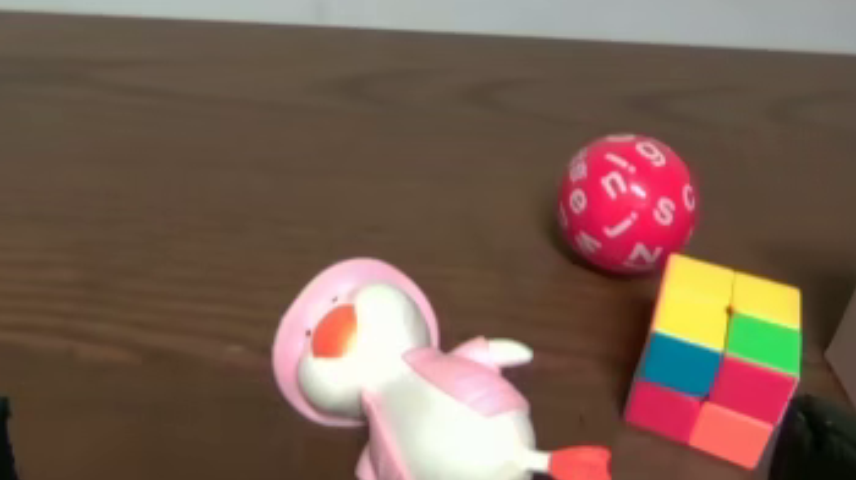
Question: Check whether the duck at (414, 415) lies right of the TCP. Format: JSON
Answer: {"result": true}

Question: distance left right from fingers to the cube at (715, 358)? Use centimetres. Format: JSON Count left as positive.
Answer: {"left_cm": -11.4}

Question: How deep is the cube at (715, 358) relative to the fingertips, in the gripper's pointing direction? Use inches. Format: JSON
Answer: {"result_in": 5.6}

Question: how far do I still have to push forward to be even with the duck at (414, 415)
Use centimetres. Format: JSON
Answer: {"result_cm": 11.9}

